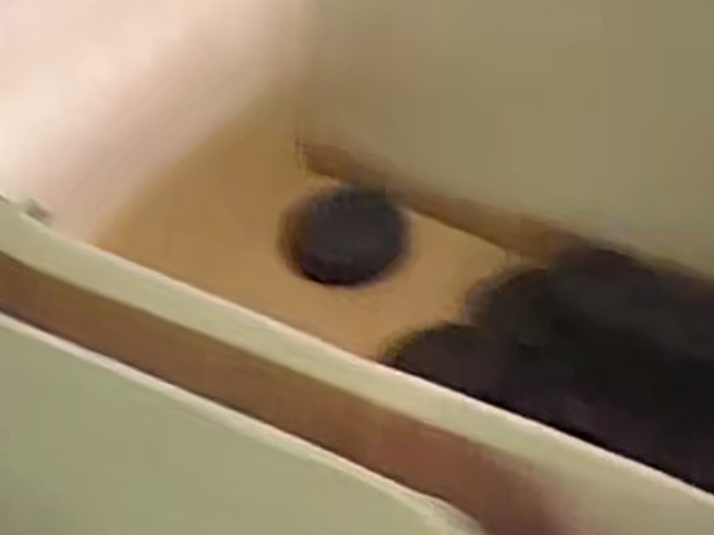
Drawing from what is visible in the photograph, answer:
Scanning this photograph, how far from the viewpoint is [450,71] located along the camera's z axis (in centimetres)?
115.9

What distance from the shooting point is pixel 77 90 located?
4.021 feet

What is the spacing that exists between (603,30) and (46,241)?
1.952 feet

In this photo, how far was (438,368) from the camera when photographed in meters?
1.03

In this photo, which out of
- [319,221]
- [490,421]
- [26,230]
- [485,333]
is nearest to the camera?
[490,421]

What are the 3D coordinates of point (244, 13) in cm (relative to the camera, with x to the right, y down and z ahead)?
(-11.0, -24.9, 112.0)

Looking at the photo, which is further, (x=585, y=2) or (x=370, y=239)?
(x=370, y=239)

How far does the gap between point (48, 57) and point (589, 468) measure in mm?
802

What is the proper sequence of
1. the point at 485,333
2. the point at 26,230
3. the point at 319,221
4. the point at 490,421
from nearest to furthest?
the point at 490,421, the point at 26,230, the point at 485,333, the point at 319,221

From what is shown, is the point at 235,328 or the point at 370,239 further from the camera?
the point at 370,239

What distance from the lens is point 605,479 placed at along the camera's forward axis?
0.60 meters

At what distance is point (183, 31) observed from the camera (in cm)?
115.5

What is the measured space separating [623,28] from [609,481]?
1.913 ft

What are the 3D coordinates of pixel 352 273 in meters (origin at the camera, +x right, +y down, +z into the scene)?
(-0.005, 0.006, 1.173)

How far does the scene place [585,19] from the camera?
1.06 meters

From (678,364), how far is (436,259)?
258 mm

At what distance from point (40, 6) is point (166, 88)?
0.519 ft

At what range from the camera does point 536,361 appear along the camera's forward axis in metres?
1.03

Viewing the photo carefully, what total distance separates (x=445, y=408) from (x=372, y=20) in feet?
1.86

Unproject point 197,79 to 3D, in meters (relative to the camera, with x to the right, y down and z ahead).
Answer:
(-0.170, -0.201, 1.216)

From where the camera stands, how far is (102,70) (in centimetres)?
120.4

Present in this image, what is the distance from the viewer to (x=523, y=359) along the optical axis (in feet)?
3.39

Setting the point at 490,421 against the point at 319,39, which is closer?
the point at 490,421
